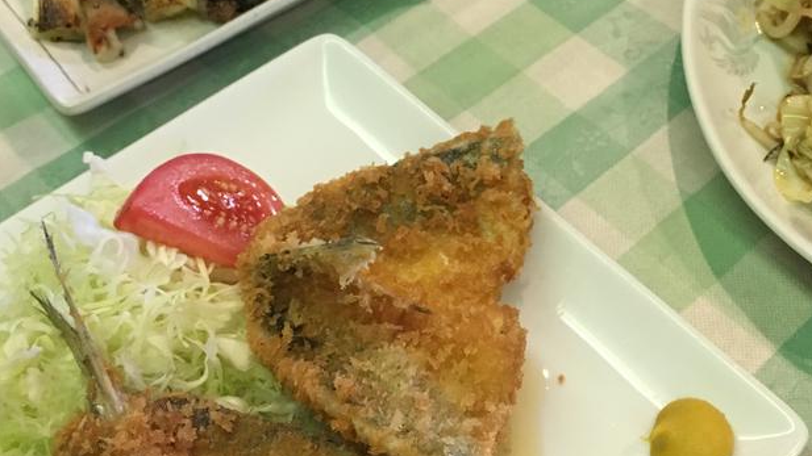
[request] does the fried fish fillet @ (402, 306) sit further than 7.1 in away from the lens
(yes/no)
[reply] yes
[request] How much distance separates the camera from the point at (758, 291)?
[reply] 17.9 in
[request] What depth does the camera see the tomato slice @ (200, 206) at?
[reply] 18.0 in
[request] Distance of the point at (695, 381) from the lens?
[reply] 16.4 in
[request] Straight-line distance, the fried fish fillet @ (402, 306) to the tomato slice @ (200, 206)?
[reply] 2.9 in
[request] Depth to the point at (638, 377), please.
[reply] 16.7 in
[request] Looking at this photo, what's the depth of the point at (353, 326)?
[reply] 16.8 in
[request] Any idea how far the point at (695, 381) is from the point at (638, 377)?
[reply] 0.7 in
